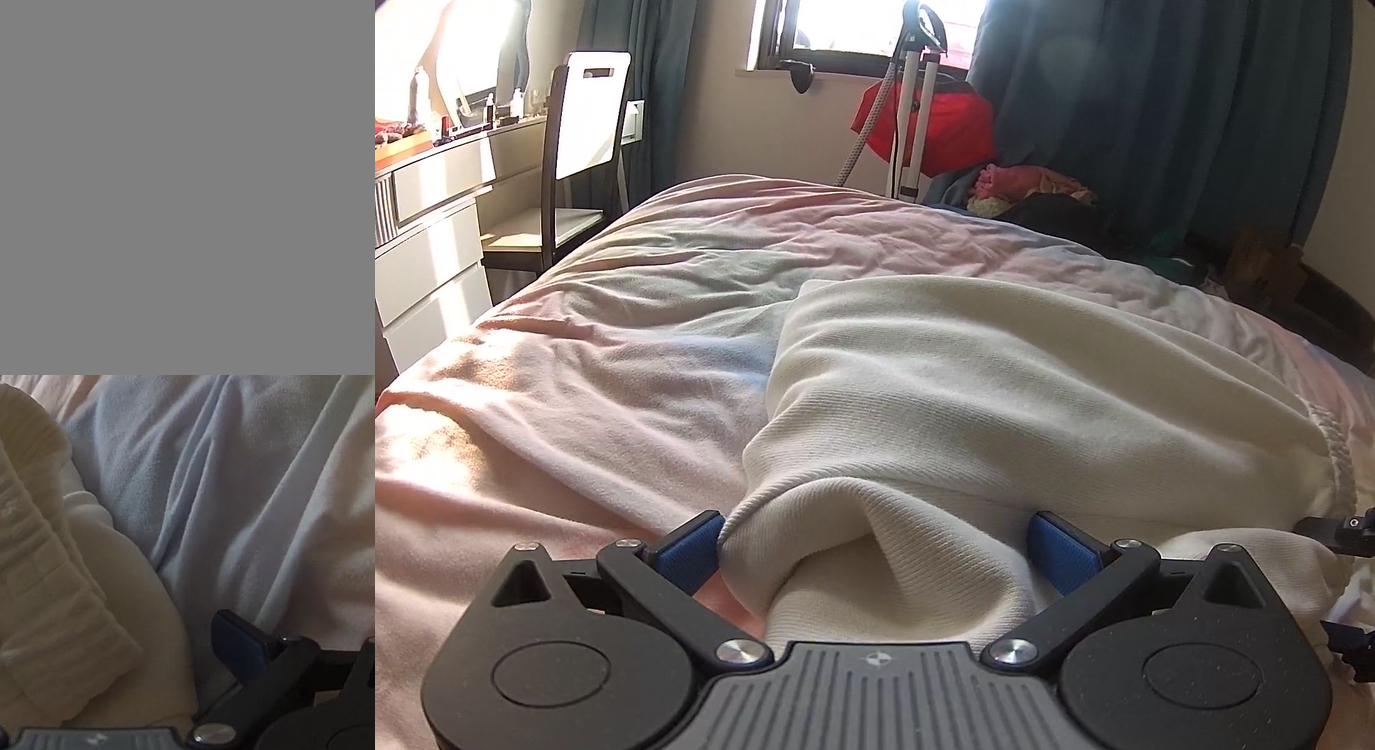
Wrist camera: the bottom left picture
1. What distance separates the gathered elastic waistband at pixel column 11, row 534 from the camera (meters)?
The gathered elastic waistband at pixel column 11, row 534 sits about 0.110 m away.
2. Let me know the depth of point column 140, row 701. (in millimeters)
About 118 mm from the camera.
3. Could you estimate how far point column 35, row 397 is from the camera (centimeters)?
I'd estimate 29.5 cm.
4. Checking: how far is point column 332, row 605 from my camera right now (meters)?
It's about 0.132 m away.
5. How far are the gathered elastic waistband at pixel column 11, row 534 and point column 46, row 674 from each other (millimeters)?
Roughly 42 mm.
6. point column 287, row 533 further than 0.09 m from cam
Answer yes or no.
yes
